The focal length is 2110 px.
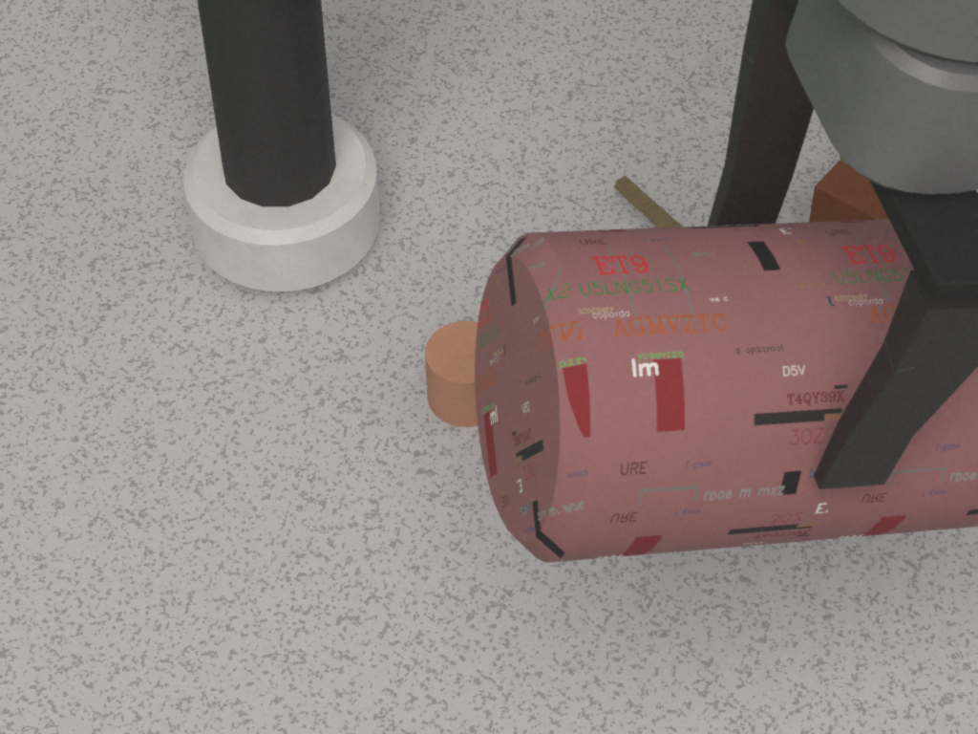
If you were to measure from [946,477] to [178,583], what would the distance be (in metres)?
0.297

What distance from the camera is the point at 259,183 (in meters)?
0.800

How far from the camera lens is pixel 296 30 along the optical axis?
2.447 ft

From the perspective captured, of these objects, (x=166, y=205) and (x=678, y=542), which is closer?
(x=678, y=542)

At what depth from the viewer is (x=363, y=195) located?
816 millimetres

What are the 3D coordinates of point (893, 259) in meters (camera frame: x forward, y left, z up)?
(0.565, -0.108, 0.029)

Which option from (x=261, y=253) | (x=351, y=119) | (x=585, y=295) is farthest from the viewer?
(x=351, y=119)

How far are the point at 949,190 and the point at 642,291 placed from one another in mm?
86

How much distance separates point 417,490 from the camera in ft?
2.522

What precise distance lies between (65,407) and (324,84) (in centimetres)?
15.5

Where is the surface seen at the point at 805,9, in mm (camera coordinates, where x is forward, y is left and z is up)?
(508, -76, 86)

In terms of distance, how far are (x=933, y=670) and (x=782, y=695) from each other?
0.053 m

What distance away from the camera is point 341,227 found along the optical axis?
80.9 cm

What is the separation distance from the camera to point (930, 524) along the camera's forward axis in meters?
0.583

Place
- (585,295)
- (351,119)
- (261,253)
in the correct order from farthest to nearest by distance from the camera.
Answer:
(351,119)
(261,253)
(585,295)

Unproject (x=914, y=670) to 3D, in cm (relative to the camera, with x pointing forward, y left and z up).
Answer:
(72.0, -14.5, -10.3)

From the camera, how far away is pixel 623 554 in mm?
565

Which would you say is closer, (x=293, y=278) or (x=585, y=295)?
(x=585, y=295)

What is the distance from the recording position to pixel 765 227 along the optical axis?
57.5 centimetres

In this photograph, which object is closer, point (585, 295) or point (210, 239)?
point (585, 295)

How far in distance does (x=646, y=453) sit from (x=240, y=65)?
285 mm

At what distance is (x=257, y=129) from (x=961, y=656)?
314 millimetres

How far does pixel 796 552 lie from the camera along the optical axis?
0.750 metres
